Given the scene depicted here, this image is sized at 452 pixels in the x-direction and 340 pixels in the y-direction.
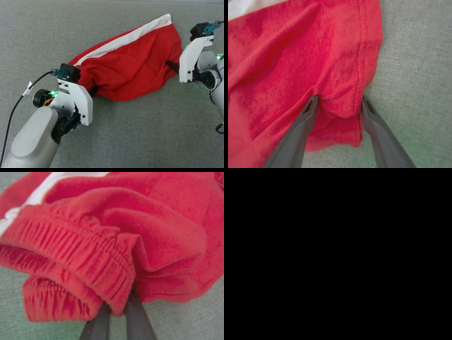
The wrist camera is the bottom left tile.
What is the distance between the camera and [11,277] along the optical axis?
0.097 metres

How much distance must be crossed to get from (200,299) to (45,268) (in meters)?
0.129

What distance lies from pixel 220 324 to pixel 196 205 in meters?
0.119

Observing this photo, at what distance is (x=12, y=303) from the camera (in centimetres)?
9.3

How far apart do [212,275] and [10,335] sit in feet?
0.530

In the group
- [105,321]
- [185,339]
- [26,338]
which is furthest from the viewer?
[185,339]

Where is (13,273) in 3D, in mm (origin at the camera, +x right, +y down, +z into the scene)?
(-69, 12, 98)

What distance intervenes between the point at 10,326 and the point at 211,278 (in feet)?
0.520

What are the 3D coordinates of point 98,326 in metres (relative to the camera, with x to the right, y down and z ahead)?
(-0.006, 0.033, 0.062)

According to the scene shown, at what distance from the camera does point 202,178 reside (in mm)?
129

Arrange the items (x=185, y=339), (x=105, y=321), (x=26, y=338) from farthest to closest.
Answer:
(x=185, y=339), (x=26, y=338), (x=105, y=321)

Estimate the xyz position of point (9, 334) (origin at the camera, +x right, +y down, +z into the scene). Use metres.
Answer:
(-0.066, 0.051, 0.088)

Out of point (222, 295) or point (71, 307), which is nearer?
point (71, 307)

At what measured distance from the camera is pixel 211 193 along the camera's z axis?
0.429 ft

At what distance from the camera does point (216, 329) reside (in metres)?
0.117

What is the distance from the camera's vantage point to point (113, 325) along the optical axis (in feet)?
0.328

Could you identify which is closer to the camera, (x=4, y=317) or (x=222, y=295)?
(x=4, y=317)

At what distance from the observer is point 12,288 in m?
0.096

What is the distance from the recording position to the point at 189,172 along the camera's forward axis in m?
0.126

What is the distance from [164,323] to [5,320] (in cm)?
11.6

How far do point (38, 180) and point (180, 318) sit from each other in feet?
0.515

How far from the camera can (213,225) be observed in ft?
0.416

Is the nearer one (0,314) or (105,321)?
(105,321)
